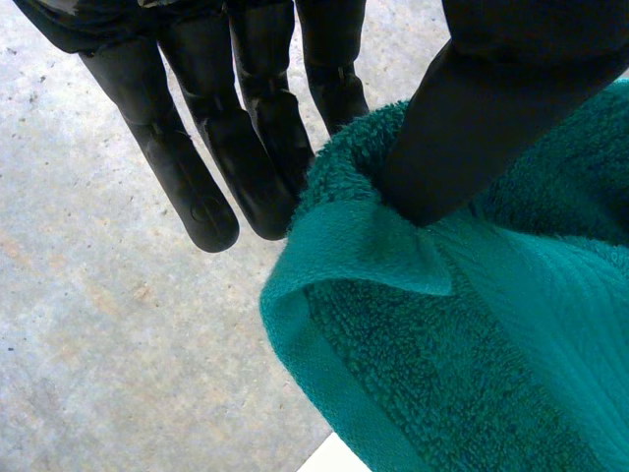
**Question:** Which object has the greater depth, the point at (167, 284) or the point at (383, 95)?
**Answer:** point at (383, 95)

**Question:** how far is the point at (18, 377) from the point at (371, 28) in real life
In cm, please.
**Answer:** 90.5

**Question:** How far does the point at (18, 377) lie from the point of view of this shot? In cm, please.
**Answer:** 59.0

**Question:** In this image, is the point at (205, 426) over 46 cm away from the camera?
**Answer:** yes

